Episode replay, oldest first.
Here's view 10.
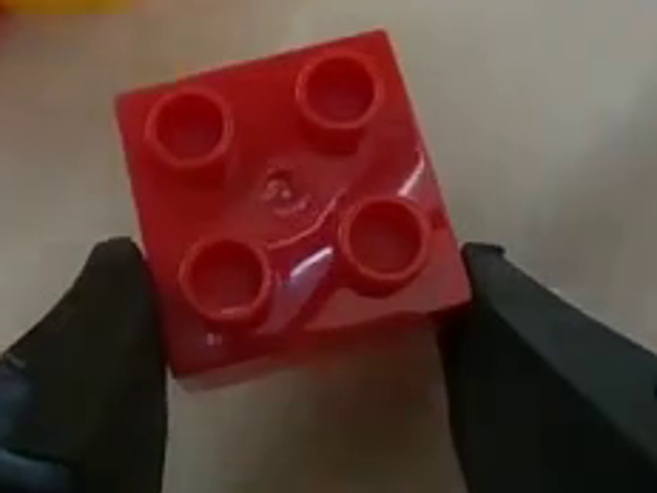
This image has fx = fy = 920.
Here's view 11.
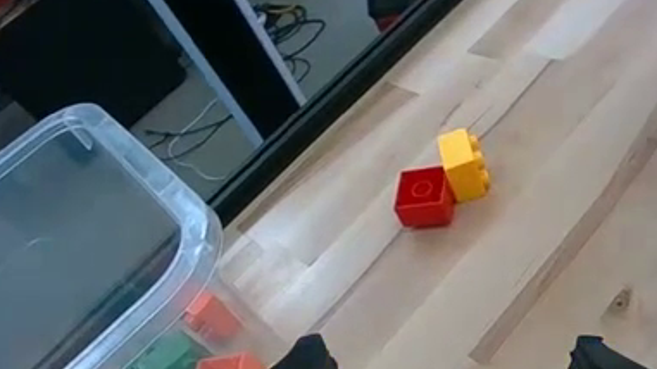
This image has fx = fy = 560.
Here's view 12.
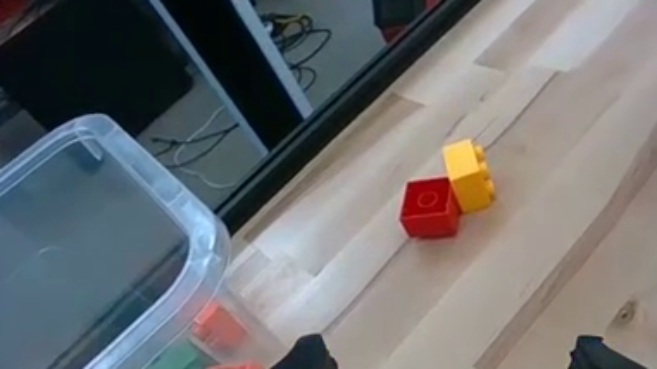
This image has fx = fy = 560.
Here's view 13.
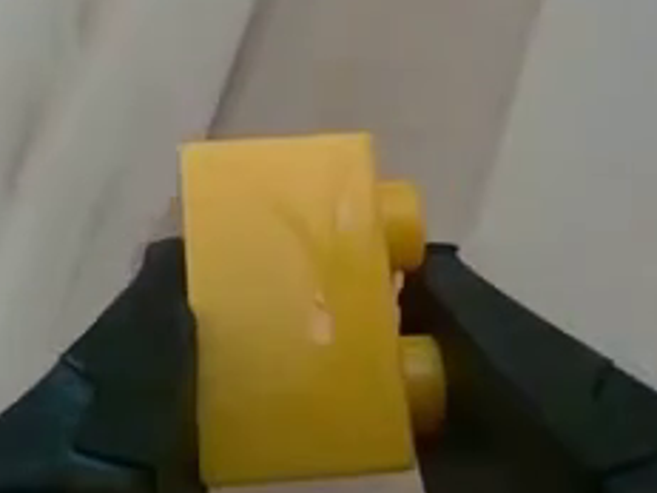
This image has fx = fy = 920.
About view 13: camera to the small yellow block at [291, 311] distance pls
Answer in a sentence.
The small yellow block at [291, 311] lies at roughly 8.9 centimeters from the camera.
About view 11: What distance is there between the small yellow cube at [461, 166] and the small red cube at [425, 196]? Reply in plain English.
Straight-line distance, the small yellow cube at [461, 166] to the small red cube at [425, 196]: 2.9 centimeters.
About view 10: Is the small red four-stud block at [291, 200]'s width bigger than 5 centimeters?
no
